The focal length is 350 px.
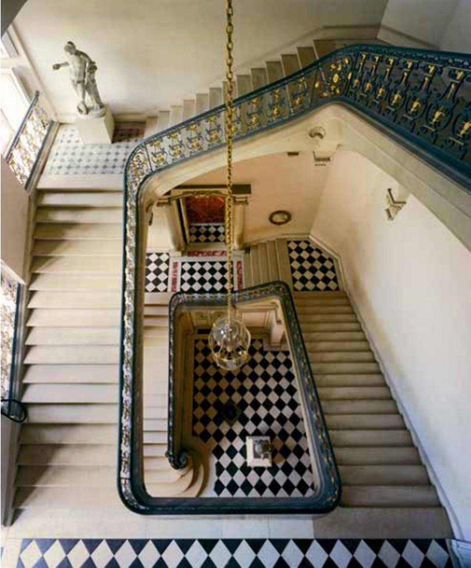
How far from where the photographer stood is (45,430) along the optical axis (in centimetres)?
492

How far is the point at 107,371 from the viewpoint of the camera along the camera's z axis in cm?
500

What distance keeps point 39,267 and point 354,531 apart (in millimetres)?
5564

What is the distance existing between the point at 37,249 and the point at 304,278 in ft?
16.6

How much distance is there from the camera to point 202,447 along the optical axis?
21.2 ft

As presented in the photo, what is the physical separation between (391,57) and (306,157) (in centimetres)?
333

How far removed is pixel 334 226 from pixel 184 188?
323 cm

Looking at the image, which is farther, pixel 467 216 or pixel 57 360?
pixel 57 360

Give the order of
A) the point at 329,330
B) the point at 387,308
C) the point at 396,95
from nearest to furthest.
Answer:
the point at 396,95, the point at 387,308, the point at 329,330

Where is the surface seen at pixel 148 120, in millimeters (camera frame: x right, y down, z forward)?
(-1568, -2941, 6301)

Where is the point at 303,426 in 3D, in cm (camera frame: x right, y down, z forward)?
(129, 272, 670)

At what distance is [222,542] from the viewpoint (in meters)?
4.47

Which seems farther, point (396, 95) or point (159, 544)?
point (159, 544)

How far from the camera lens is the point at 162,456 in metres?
5.61

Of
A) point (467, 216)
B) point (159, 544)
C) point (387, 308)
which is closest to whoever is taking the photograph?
point (467, 216)

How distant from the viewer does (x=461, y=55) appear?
93.0 inches

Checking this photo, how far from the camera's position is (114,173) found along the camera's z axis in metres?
5.38

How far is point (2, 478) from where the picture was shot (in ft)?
15.0

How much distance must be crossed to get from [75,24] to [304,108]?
353cm

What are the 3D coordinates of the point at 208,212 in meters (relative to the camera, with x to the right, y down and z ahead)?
(-0.63, -1.66, 8.18)

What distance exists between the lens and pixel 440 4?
169 inches

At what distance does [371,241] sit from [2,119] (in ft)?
21.1

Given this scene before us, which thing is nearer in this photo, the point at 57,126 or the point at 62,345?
the point at 62,345
